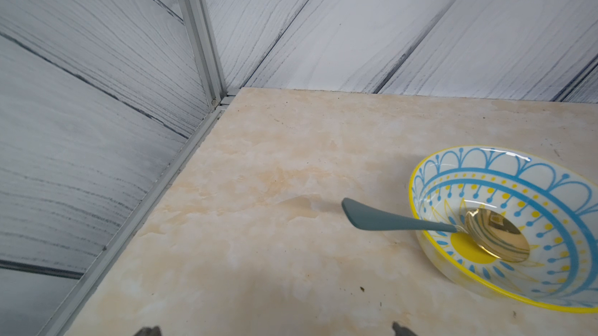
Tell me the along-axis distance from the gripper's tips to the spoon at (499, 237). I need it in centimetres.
7.6 cm.
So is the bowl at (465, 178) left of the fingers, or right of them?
For the bowl at (465, 178), it's right.
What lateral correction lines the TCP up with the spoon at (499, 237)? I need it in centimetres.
About 16.4 cm right.
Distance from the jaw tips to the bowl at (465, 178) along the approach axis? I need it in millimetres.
Estimated 116 mm.
